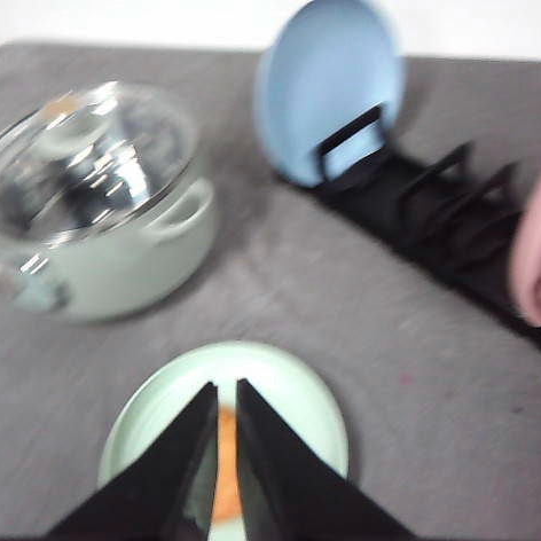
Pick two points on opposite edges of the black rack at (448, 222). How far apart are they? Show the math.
Physical span ≈ 13.2 cm
Edge pixels: (437, 279), (514, 164)
Apparent span = √((514 - 437)² + (279 - 164)²) = 138 px
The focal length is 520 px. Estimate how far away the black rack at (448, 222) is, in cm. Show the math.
Depth = focal length · physical span / apparent span = 520 · 13.2 / 138 = 49.7 cm
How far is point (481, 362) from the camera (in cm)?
46.5
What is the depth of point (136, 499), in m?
0.067
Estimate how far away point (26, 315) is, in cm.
59.5
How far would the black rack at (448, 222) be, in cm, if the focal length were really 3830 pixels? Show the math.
Depth = focal length · physical span / apparent span = 3830 · 13.2 / 138 = 366.3 cm
